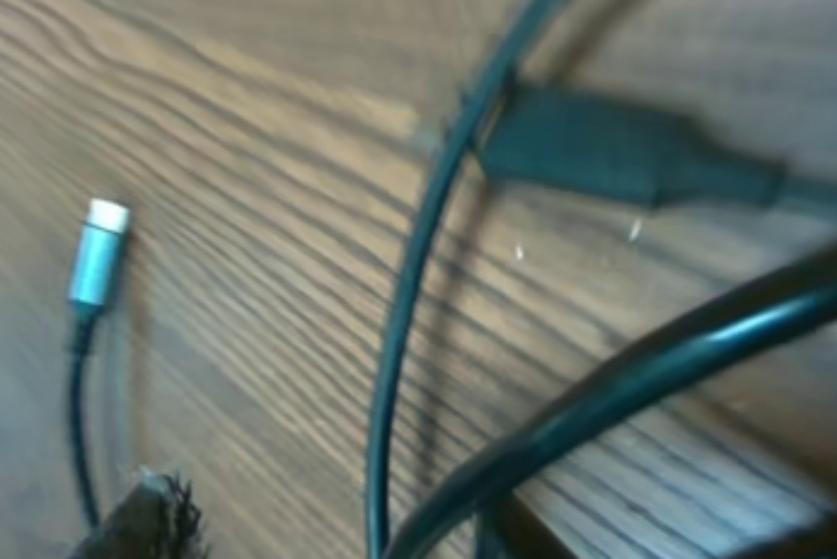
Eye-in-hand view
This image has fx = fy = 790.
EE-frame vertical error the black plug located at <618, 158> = 1.4 in up
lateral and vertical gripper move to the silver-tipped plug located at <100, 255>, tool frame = 2.7 in left, 0.9 in down
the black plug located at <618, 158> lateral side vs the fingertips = right
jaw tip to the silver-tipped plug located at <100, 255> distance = 5.5 in
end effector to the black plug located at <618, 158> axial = 1.4 in
